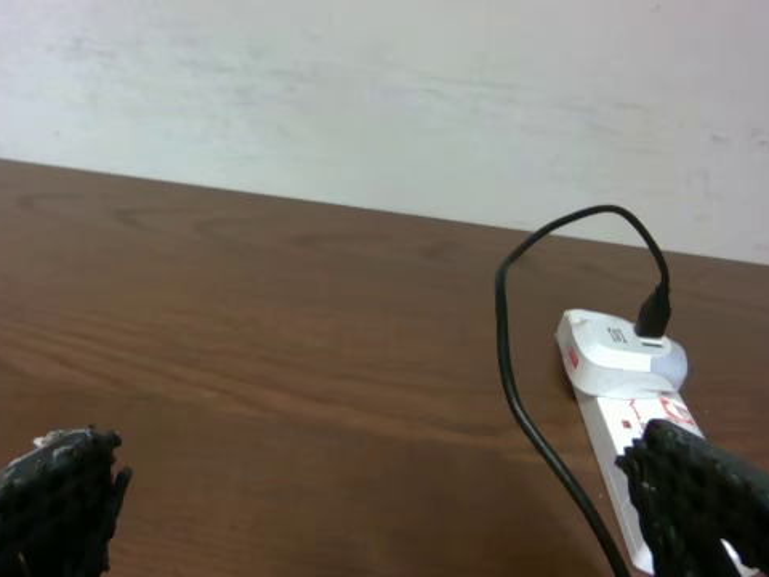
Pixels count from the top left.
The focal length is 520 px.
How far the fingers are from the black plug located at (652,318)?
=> Around 305mm.
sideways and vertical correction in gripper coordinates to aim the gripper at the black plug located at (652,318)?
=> Right: 186mm; down: 86mm.
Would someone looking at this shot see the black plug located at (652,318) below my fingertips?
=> No.
